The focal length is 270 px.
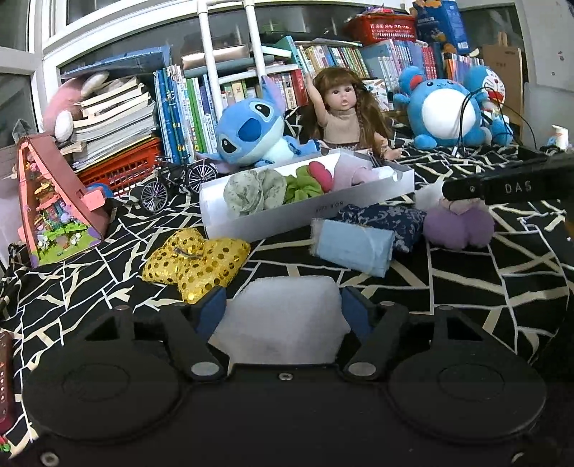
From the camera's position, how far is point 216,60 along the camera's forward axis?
0.531m

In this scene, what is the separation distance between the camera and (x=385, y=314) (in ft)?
0.295

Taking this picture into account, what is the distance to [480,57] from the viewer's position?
64.6 centimetres

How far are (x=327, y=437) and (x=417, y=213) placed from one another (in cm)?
25.3

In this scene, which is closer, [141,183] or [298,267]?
[298,267]

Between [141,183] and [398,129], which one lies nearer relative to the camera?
[141,183]

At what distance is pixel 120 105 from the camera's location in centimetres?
44.5

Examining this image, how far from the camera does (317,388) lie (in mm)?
53

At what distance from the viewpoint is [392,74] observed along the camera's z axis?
2.126 ft

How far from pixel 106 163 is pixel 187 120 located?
0.207 m

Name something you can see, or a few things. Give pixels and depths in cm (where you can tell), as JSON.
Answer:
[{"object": "pink toy house", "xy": [53, 200]}, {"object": "white foam block", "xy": [283, 323]}, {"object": "light blue roll", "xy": [352, 244], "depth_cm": 23.9}, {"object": "model bicycle", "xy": [176, 179], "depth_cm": 53.2}, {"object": "dark floral pouch", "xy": [387, 219], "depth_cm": 25.1}]

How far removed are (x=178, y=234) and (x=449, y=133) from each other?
0.624m

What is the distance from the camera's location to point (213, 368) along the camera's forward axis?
5.9 cm

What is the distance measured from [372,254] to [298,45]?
2.114 ft

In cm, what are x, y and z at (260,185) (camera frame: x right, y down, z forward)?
(-3.2, -5.3, 34.3)

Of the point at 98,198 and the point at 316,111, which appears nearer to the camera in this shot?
the point at 98,198

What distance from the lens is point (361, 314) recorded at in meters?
0.108

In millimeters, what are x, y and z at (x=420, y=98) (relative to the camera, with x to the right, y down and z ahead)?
(341, -321, 558)
